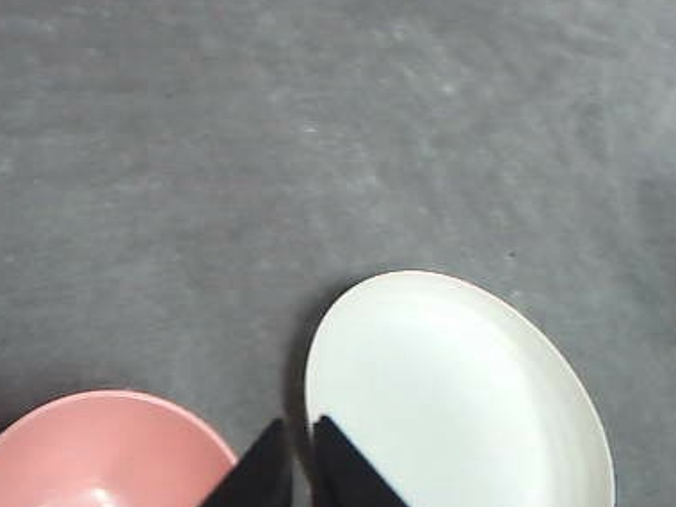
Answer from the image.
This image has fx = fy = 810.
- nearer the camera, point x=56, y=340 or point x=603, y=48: Point x=56, y=340.
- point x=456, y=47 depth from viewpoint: 74.9 cm.
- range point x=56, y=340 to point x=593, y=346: 37.5 cm.
